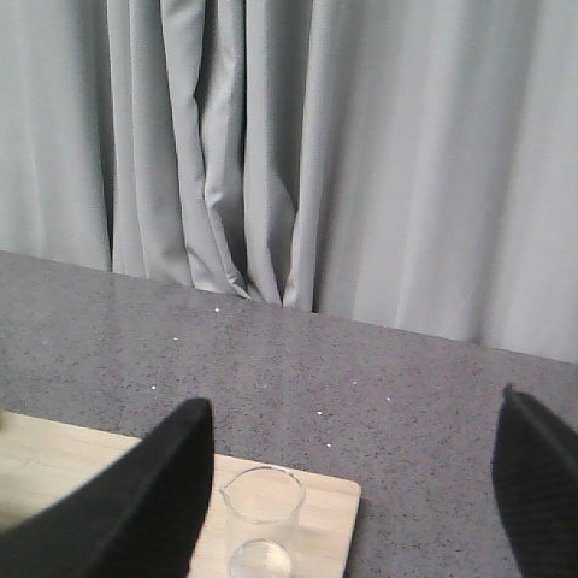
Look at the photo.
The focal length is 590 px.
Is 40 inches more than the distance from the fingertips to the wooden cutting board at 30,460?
Yep

